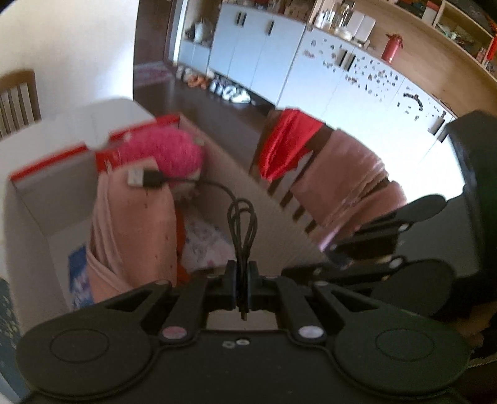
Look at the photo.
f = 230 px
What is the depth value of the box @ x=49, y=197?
18.6 cm
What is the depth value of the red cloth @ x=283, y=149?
55.7 cm
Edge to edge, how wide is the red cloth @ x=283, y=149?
9.9 cm
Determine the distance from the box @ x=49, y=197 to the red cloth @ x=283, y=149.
50.4 cm
